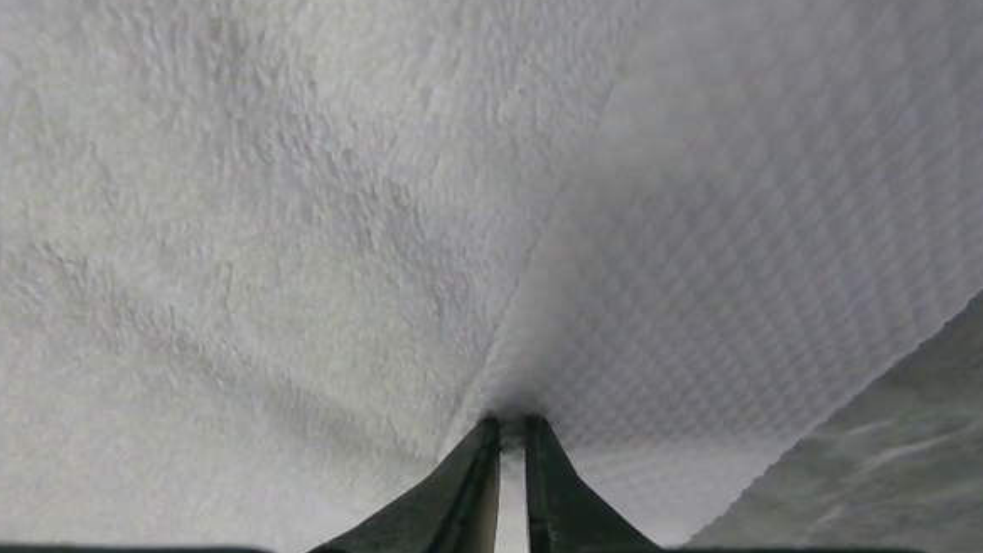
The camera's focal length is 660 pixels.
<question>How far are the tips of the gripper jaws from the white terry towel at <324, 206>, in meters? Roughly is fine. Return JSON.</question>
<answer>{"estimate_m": 0.07}</answer>
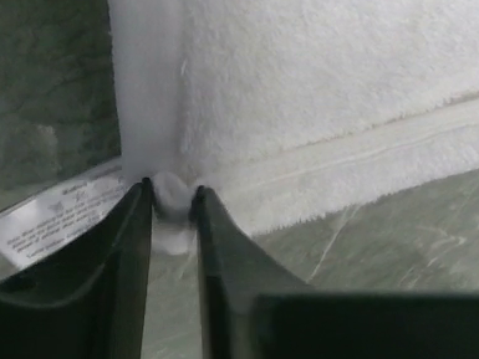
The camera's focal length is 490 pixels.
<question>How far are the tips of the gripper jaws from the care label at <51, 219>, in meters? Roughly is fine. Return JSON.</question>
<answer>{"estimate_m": 0.05}</answer>
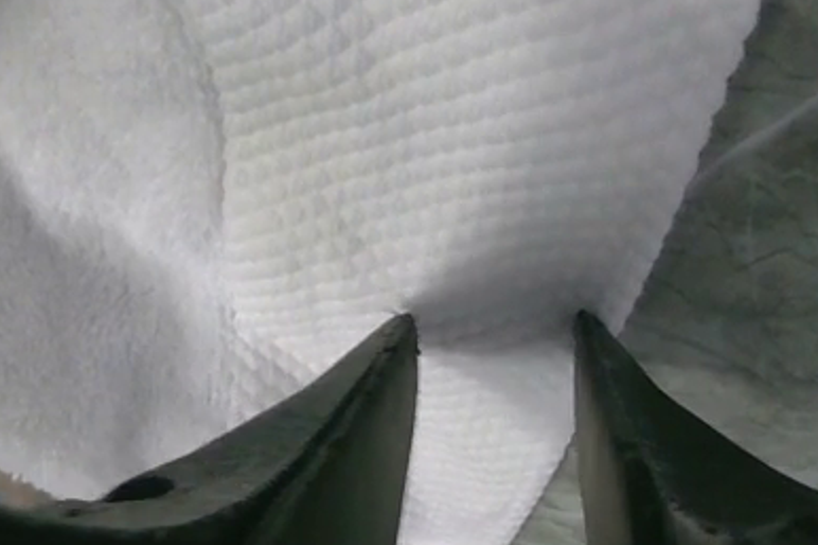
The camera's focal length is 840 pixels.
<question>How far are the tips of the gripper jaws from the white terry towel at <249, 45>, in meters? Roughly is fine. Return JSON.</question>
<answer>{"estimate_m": 0.06}</answer>
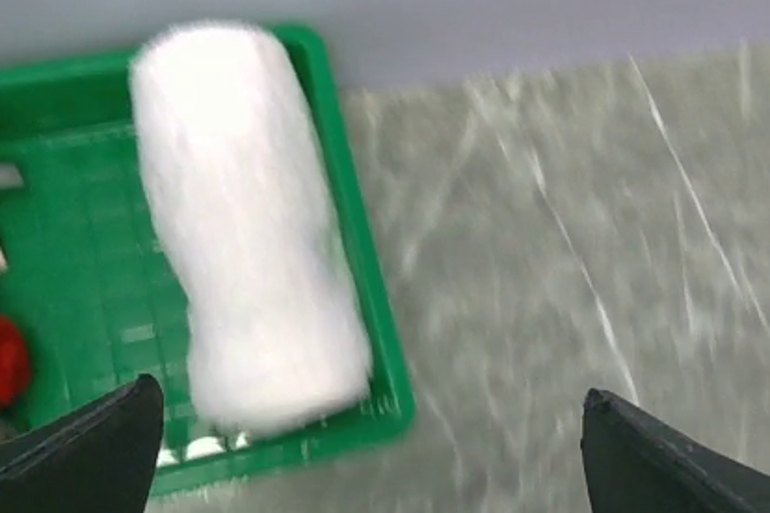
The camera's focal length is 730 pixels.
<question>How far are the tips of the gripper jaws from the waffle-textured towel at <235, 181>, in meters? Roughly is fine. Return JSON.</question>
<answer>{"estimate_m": 0.25}</answer>
